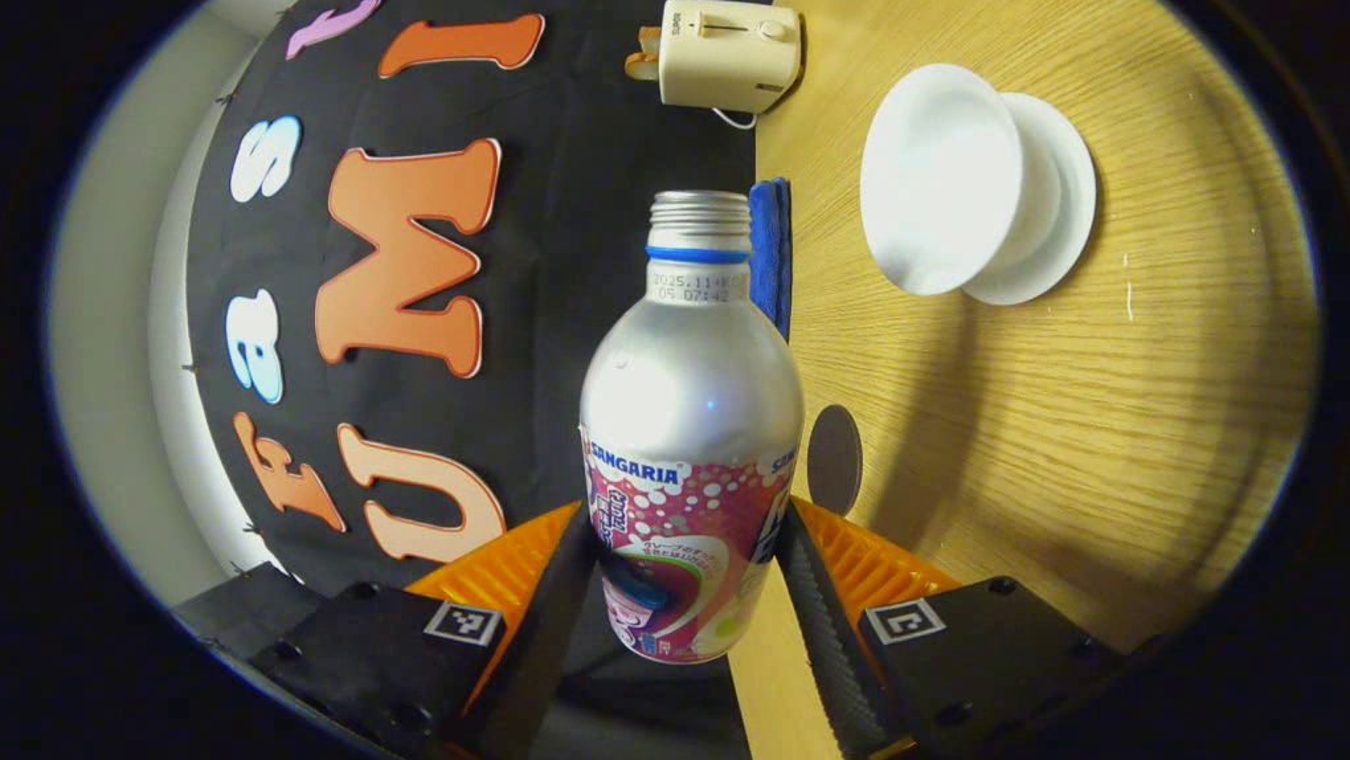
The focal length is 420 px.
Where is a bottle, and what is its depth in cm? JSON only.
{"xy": [691, 388], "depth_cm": 9.2}
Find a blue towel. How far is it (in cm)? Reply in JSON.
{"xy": [766, 199], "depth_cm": 43.2}
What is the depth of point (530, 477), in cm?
52.6
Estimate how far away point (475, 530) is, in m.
0.529
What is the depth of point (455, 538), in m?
0.532
